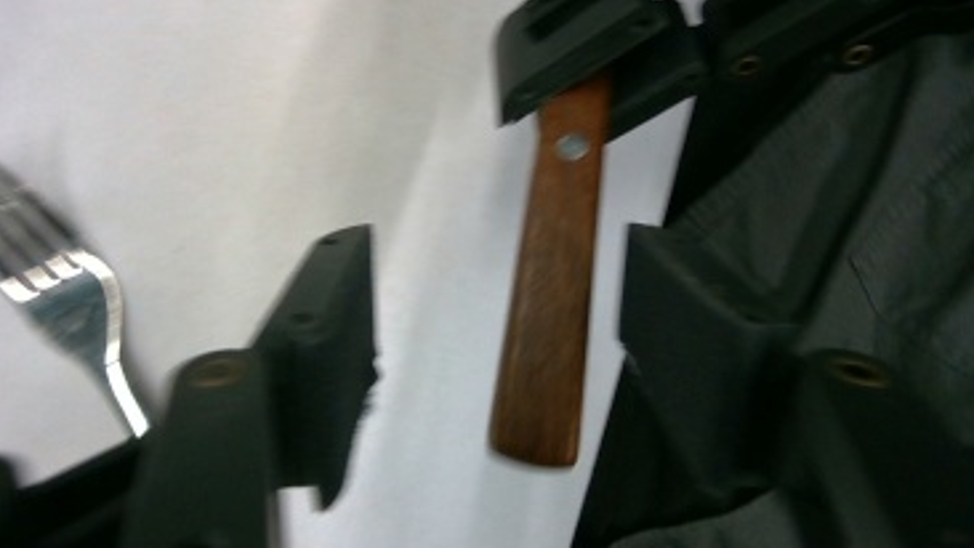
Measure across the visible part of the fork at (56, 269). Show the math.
Actual size ≈ 2.4 cm
Opposite edges: (18, 305), (83, 246)
Size in pixels = sqrt((83 - 18)^2 + (305 - 246)^2) = 88 px
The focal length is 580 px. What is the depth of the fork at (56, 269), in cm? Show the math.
Depth = focal length * actual size / size in pixels = 580 * 2.4 / 88 = 15.8 cm
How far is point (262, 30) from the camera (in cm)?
17.7
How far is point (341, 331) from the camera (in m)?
0.08
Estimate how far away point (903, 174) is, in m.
0.25
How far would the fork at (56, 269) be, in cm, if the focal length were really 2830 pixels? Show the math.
Depth = focal length * actual size / size in pixels = 2830 * 2.4 / 88 = 77.2 cm
